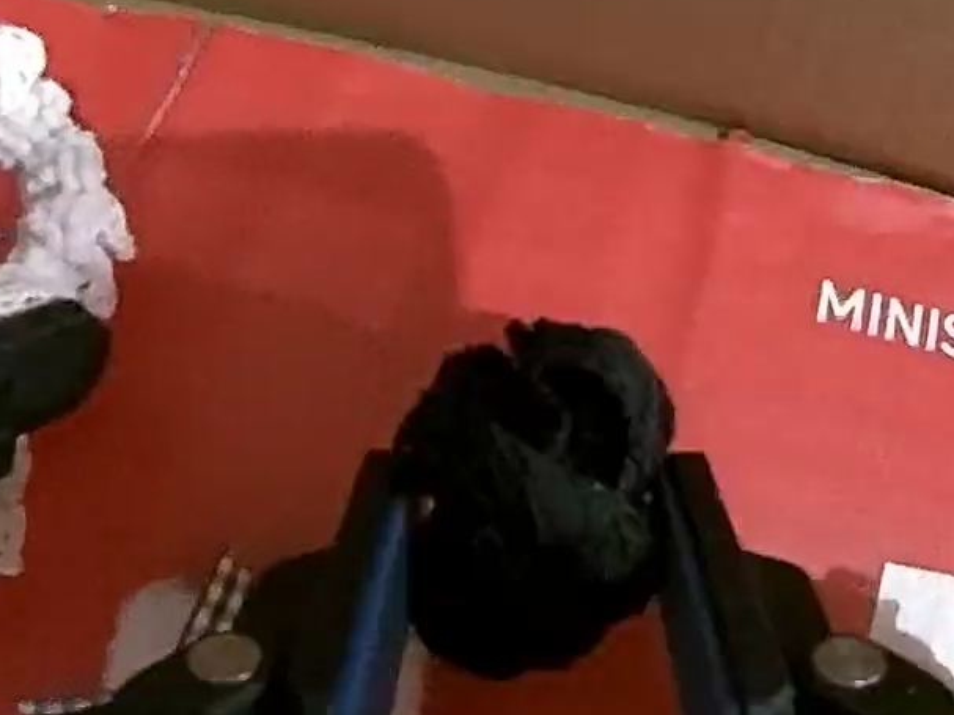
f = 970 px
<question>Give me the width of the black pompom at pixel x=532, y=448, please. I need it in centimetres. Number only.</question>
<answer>2.6</answer>
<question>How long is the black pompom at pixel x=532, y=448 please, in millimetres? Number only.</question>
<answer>42</answer>
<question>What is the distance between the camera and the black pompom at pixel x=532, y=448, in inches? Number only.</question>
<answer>4.1</answer>
